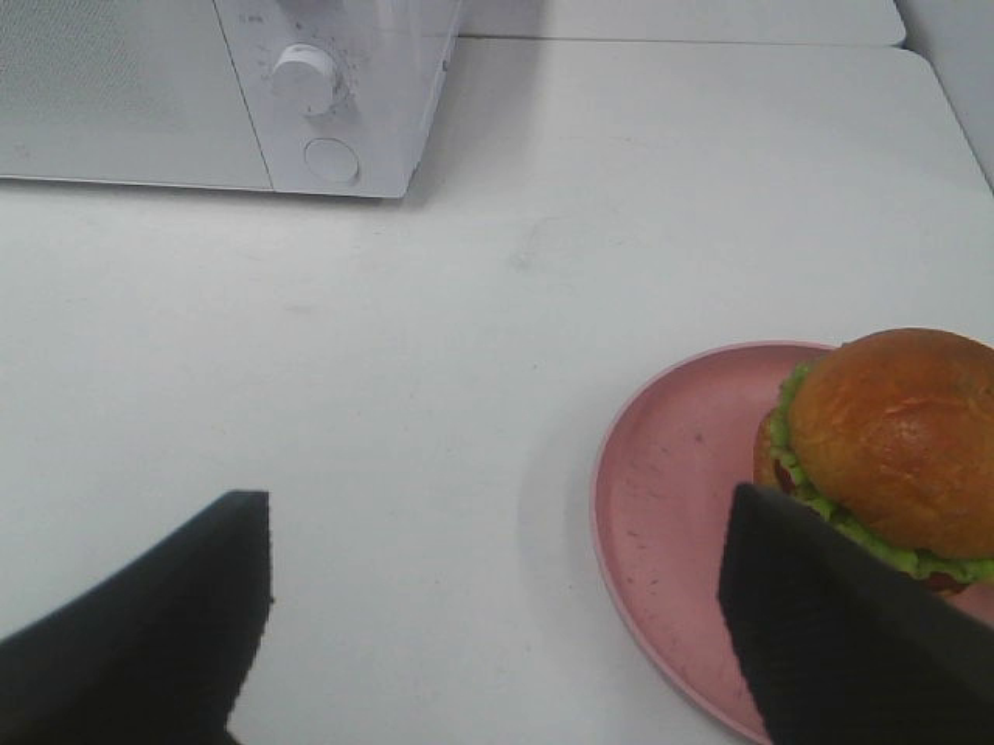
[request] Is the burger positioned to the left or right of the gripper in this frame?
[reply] Looks like right.
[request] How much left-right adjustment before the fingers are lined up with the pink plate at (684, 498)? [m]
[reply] Looks like 0.099 metres right.
